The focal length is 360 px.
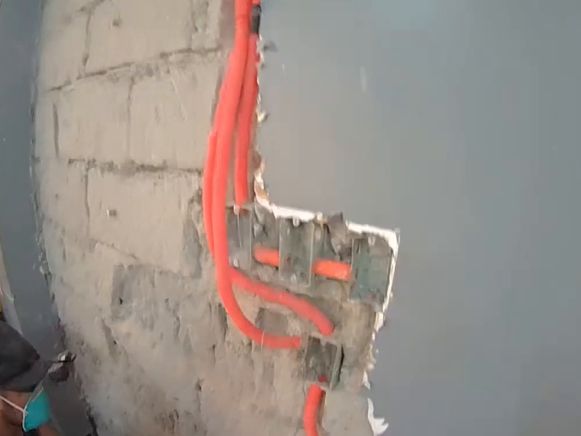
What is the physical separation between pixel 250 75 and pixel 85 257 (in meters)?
0.703

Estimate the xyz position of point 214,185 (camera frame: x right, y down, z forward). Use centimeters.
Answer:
(-10.8, -4.7, 49.9)

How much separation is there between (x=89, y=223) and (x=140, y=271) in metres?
0.205

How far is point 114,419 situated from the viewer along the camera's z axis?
3.708 ft

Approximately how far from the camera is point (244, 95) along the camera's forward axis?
19.44 inches

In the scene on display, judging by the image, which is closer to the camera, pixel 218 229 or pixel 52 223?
pixel 218 229

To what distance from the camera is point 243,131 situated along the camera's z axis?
0.510 meters

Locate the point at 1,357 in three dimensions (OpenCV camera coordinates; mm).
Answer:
(-552, 245, 469)

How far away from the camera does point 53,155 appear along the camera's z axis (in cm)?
88.2

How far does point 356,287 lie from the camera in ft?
1.563

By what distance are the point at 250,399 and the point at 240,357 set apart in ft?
0.299

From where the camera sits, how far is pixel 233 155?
1.684 feet

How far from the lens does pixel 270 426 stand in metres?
0.618

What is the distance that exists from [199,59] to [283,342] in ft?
1.651

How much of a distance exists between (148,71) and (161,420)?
3.238 feet

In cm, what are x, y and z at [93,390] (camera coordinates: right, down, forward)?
(-80.2, 67.4, 114.9)

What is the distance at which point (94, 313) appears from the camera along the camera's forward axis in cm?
92.2

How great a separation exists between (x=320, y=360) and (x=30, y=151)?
111.1 centimetres

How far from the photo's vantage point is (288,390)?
58.2 cm

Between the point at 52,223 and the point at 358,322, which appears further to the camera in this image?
the point at 52,223
